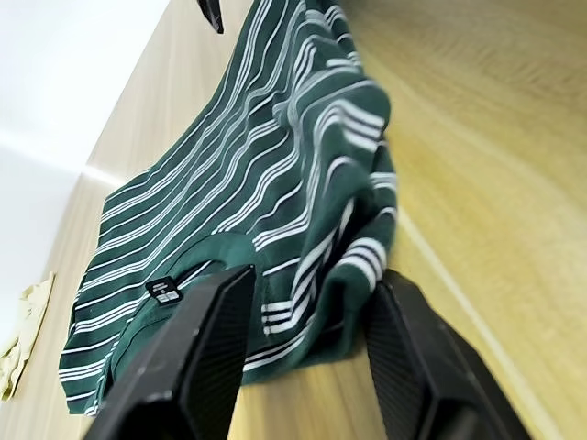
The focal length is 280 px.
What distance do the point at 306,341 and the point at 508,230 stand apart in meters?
0.07

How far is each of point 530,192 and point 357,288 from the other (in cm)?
5.4

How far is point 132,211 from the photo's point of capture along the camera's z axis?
29.0cm

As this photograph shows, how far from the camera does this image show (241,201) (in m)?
0.15

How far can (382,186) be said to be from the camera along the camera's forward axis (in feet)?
0.31

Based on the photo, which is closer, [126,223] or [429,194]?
[429,194]

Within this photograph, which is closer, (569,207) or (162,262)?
(569,207)

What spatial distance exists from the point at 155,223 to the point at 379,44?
0.714ft

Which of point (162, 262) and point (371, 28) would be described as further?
point (162, 262)

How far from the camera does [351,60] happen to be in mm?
136

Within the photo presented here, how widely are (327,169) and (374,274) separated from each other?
0.129 feet

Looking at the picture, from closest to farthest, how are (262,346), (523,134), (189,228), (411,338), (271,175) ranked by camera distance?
(411,338)
(523,134)
(262,346)
(271,175)
(189,228)

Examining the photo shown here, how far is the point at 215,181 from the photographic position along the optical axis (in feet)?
0.63

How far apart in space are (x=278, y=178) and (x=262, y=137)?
0.04 meters

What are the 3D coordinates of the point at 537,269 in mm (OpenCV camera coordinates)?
(61, 8, 70)

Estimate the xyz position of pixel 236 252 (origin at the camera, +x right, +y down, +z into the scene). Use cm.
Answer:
(-3.1, 0.8, 14.2)

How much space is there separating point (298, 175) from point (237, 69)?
0.474 feet

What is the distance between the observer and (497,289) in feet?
0.24

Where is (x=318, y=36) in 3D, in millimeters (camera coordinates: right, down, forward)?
(11, -105, 145)

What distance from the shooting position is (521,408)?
6.4cm

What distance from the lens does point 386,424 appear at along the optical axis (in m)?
0.07

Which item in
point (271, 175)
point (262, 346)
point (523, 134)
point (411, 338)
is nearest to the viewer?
point (411, 338)

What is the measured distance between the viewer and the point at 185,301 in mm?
71
